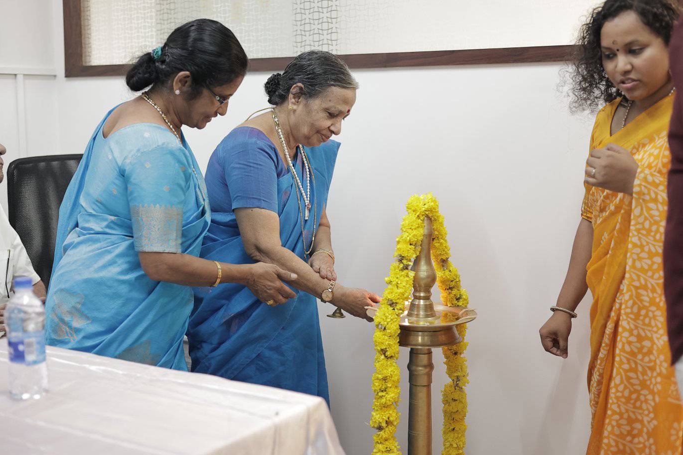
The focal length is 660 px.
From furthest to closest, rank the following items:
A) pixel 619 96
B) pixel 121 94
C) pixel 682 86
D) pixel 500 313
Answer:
1. pixel 121 94
2. pixel 500 313
3. pixel 619 96
4. pixel 682 86

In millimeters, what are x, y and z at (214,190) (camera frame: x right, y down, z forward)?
(-410, -119, 2131)

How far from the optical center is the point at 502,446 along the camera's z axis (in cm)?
254

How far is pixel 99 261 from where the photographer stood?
174 centimetres

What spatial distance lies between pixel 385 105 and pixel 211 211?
835 mm

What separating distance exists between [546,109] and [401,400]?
1.29m

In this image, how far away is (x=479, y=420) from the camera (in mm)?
2563

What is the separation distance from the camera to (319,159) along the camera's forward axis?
90.3 inches

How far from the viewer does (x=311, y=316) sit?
7.48 ft

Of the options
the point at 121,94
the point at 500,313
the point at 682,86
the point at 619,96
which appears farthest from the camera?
the point at 121,94

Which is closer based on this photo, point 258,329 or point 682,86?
point 682,86

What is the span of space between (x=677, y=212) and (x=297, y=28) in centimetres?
201

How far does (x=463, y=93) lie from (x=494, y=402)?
1176 millimetres

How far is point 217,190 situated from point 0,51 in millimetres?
1792

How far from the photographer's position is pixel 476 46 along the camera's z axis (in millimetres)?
2418

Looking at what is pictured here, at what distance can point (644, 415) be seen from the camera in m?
1.65

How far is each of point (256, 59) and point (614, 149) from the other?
1641 mm

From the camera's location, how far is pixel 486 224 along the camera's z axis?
2.47m

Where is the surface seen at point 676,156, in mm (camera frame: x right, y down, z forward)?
(551, -117, 1088)

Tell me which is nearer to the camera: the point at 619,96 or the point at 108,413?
the point at 108,413

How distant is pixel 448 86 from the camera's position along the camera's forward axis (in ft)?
8.04

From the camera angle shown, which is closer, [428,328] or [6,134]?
[428,328]

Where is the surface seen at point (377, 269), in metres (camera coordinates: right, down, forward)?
(0.15, 0.17, 2.67)
